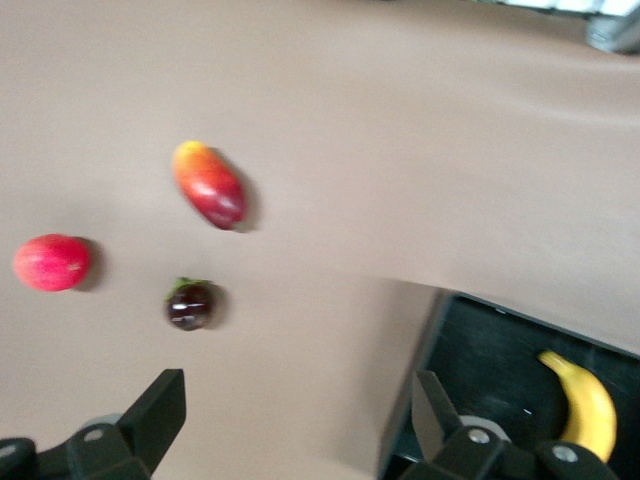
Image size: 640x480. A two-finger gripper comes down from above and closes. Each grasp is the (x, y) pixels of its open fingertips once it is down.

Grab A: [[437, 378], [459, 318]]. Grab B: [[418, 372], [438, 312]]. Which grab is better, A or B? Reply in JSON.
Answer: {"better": "B", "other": "misses"}

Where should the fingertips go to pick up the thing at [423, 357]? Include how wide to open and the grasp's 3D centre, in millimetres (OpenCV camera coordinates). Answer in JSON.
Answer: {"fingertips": [[417, 338], [440, 346]], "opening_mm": 30, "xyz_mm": [131, 122, 477]}

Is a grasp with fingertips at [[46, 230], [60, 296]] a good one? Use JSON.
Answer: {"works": true}

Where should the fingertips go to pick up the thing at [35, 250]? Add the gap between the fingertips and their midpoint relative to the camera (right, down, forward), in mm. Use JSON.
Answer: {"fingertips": [[53, 228], [60, 296]], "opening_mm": 90, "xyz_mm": [-352, 24, 507]}

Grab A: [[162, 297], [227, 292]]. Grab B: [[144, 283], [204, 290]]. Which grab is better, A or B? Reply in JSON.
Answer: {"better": "A", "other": "finger_hits_object"}

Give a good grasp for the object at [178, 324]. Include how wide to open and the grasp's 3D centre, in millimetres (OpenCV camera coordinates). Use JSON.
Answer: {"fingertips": [[183, 276], [206, 333]], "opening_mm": 80, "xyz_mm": [-165, 78, 497]}

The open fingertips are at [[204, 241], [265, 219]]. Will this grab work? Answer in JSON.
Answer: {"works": false, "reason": "slips"}

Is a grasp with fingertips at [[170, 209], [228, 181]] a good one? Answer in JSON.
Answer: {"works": false, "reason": "finger_hits_object"}

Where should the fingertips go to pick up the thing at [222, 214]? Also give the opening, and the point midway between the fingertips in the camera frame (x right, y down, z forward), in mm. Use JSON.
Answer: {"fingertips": [[188, 206], [238, 164]], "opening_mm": 83, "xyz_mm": [-138, -74, 486]}

